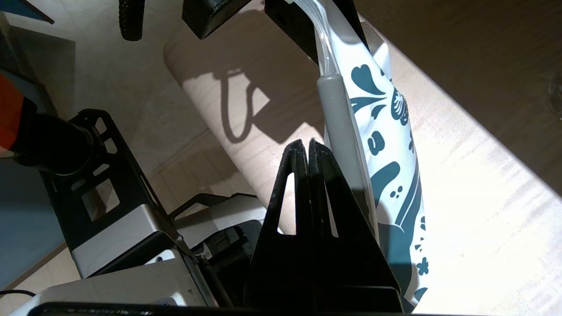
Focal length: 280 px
pixel <503, 270> vs pixel <422, 123> farther: pixel <422, 123>
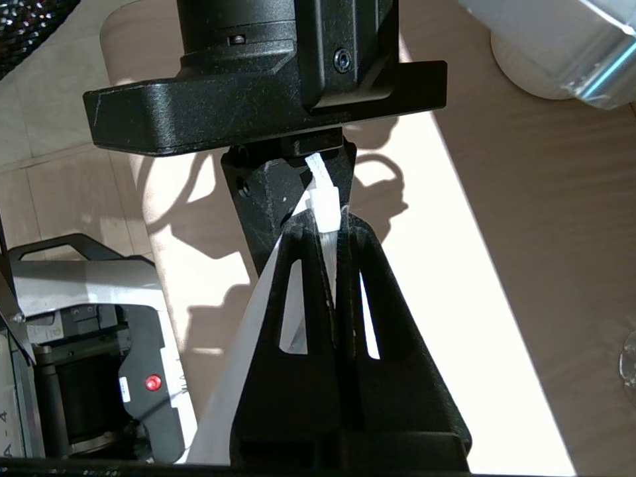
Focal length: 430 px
the bag at <325, 209> vs pixel <84, 248> farther: pixel <84, 248>
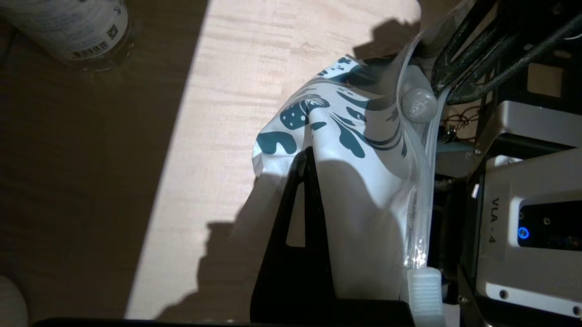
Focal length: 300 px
pixel <540, 79> vs pixel <244, 125> farther: pixel <540, 79>
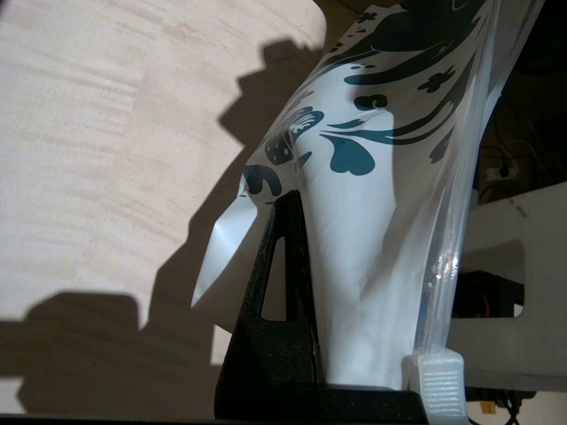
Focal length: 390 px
the white zip slider at <439, 384> vs pixel <494, 231> farther: pixel <494, 231>
